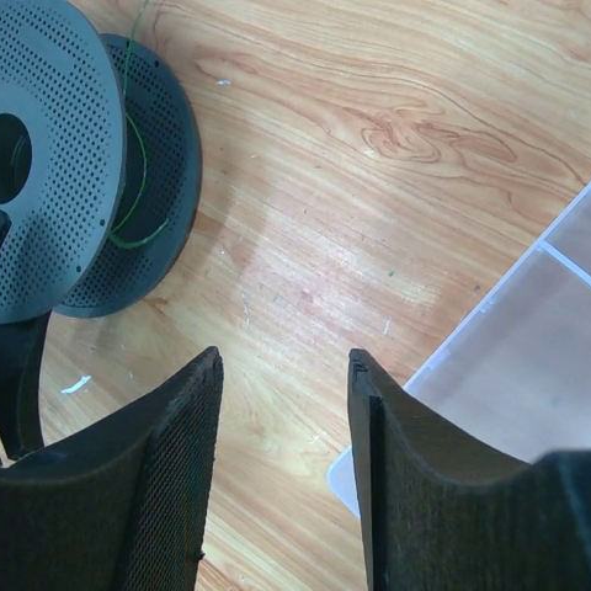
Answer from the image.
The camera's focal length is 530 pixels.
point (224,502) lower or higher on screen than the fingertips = lower
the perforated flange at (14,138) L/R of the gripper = left
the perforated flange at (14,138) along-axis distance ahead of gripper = 21.1 cm
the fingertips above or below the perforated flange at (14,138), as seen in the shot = below
